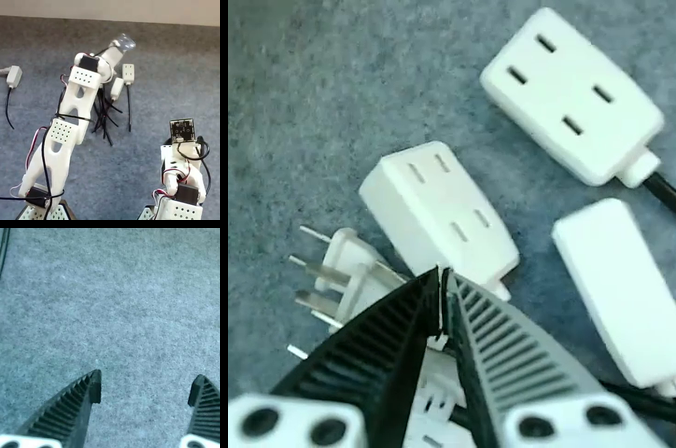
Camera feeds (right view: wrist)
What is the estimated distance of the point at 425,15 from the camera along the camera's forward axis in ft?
0.476

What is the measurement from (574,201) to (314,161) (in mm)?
95

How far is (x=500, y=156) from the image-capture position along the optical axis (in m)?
0.141

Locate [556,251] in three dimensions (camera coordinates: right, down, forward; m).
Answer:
(0.034, 0.009, 0.138)

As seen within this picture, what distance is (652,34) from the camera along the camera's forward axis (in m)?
0.128

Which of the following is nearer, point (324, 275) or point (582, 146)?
point (582, 146)

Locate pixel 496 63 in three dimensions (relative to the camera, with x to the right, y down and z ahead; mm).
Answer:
(13, -46, 120)

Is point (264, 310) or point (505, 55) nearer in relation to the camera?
point (505, 55)

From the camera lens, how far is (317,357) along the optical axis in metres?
0.092

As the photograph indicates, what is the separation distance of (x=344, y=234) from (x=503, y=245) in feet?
0.187

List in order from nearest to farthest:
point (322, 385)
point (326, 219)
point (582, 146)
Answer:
1. point (322, 385)
2. point (582, 146)
3. point (326, 219)

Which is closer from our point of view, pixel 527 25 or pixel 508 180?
pixel 527 25

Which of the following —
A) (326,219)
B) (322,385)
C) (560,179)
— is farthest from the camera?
(326,219)

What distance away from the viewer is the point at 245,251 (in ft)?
0.550

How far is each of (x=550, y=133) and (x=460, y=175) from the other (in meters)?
0.032

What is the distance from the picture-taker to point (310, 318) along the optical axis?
0.531ft

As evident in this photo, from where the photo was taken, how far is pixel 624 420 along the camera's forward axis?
73 millimetres

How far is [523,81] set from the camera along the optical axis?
0.389ft

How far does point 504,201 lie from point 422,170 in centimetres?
3.0

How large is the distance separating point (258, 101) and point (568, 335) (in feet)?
0.467

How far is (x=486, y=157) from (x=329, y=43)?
72 mm

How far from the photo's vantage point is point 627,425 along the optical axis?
7.2 cm

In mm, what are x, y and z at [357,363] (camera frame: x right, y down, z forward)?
(-21, 30, 92)
